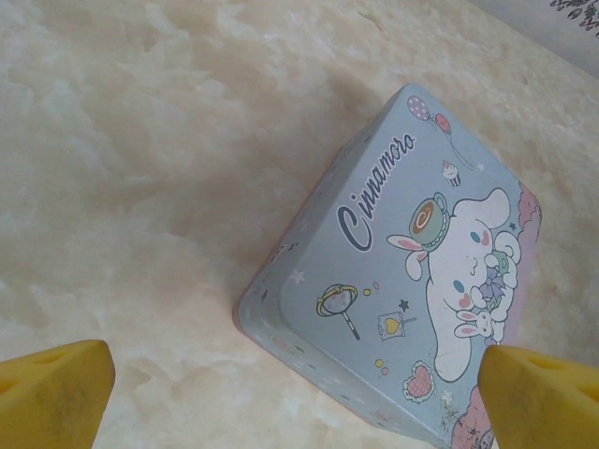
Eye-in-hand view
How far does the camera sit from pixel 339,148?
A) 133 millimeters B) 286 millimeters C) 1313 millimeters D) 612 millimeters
B)
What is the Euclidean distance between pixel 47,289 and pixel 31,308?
10 millimeters
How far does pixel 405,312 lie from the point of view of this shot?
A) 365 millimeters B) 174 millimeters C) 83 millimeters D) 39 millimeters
B)
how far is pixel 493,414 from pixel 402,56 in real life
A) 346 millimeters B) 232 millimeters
A)
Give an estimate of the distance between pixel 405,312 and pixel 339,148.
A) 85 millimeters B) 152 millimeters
B)
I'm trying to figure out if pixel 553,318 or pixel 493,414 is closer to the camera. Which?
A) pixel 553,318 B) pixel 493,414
B)
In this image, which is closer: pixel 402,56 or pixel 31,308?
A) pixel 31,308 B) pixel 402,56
A)
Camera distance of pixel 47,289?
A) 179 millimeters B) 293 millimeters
A)
